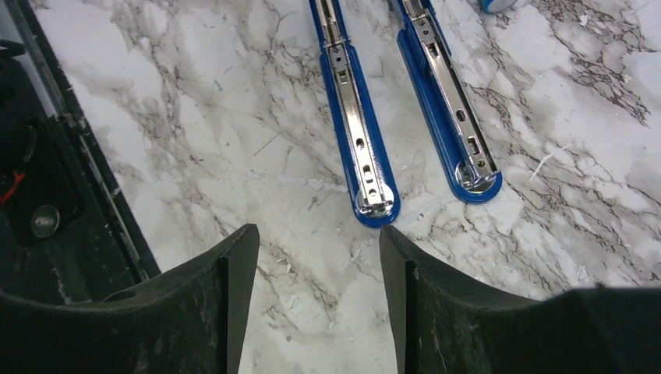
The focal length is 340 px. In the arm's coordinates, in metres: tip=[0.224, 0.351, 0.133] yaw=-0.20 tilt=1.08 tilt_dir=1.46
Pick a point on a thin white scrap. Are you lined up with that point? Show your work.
Thin white scrap: at (547, 157)
Where the gripper would land if lowered vertically: (352, 243)
Error right in the image ≈ 0.147 m
Error up in the image ≈ 0.060 m
Image right, in the arm's axes = (cos(yaw), sin(yaw)) = (cos(-0.20), sin(-0.20)) = (0.980, -0.199)
Image up, in the arm's axes = (-sin(yaw), cos(yaw)) = (0.199, 0.980)
Move = error right × image right + error up × image up = 0.147 × (0.980, -0.199) + 0.060 × (0.199, 0.980) = (0.156, 0.030) m
Target = tip + move = (0.224, 0.351) + (0.156, 0.030) = (0.380, 0.381) m
Distance to move = √(0.156² + 0.030²) = 0.159 m
Lined up (within 0.02 m)? 0.159 ≥ 0.02, so no
